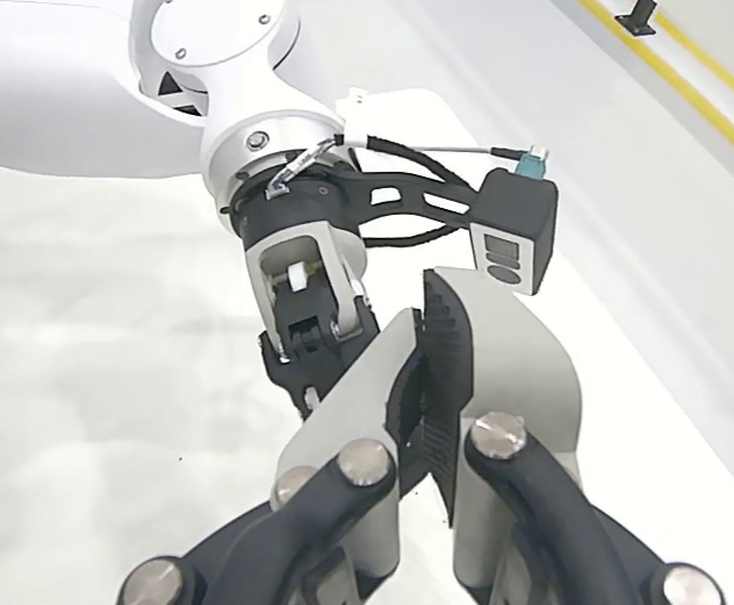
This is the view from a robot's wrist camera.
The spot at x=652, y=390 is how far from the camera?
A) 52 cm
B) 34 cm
A

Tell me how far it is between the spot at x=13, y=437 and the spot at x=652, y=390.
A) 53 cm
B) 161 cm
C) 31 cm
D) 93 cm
A

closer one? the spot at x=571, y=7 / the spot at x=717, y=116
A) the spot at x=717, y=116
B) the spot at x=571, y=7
A

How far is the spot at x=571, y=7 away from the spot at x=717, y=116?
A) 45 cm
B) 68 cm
B

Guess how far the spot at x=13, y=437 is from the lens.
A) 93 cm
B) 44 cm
B

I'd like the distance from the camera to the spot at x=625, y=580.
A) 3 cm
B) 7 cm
B

